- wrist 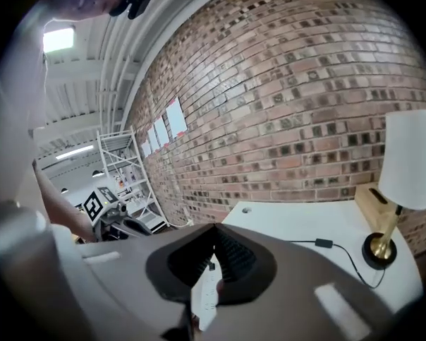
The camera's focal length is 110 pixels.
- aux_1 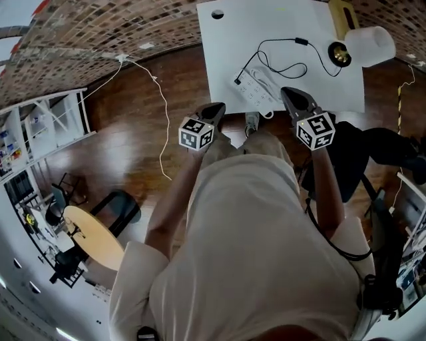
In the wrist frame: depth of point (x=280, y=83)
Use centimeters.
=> 35.7 cm
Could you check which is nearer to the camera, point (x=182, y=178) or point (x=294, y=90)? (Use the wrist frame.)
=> point (x=294, y=90)
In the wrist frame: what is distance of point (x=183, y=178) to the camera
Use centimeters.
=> 104.5 cm
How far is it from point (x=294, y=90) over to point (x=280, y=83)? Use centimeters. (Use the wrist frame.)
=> 7.4 cm
